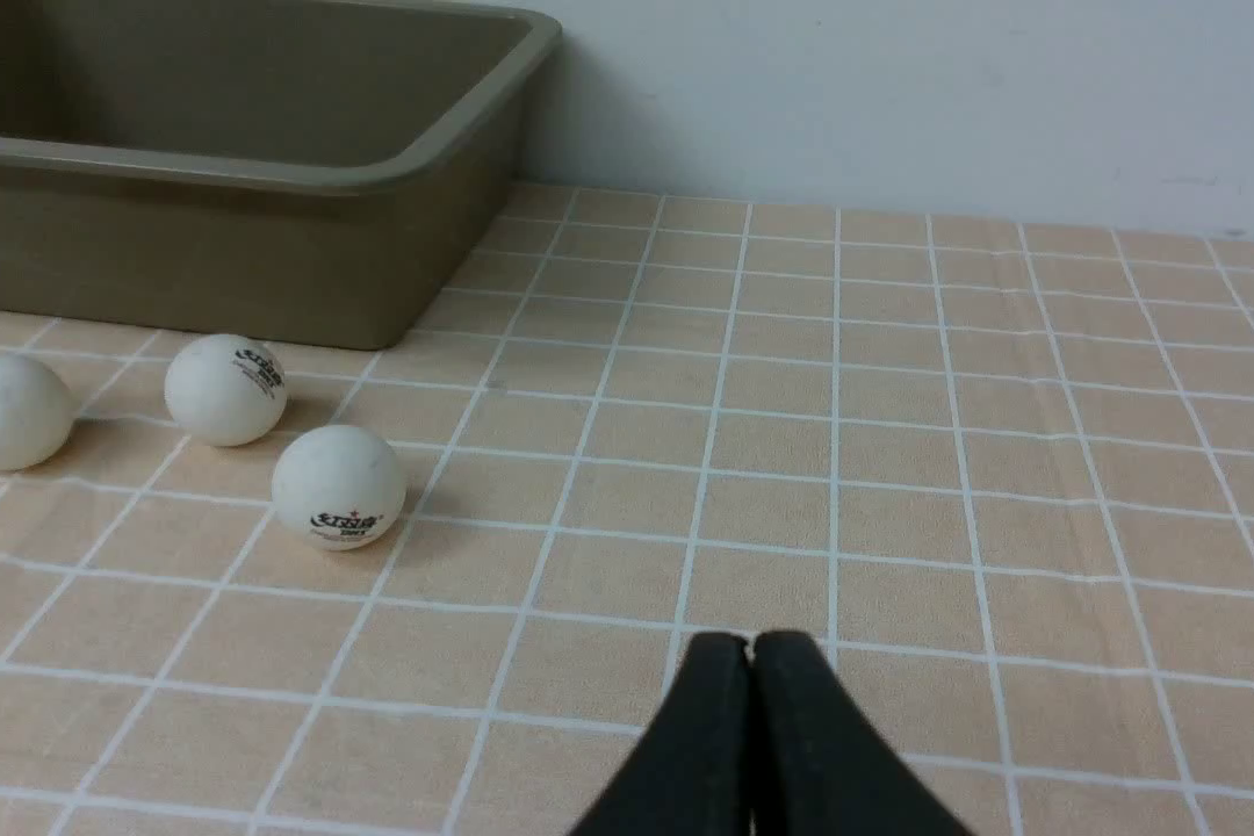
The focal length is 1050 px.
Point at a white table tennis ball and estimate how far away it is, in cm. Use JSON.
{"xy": [225, 379], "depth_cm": 36.7}
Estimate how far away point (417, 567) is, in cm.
34.3
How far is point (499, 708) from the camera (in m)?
0.298
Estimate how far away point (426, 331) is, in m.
0.463
